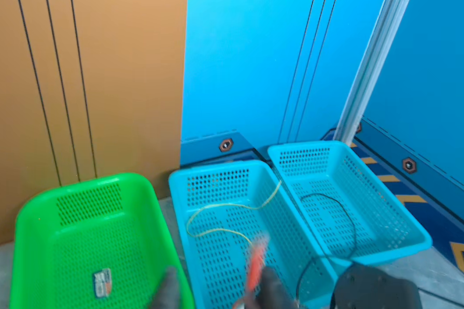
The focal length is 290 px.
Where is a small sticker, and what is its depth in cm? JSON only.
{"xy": [100, 277], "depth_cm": 59.0}
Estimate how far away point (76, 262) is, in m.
0.61
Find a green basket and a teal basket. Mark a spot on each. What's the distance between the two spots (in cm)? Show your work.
Green basket: pixel (91, 227), depth ≈ 67.9 cm
Teal basket: pixel (319, 167), depth ≈ 91.2 cm
Difference across the image ≈ 61.0 cm
Depth difference = 91.2 − 67.9 = 23.3 cm
Distance = √(difference across the image² + depth difference²) = √(61.0² + 23.3²) = 65.3 cm
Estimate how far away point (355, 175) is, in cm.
85.1
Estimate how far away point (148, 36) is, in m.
0.57
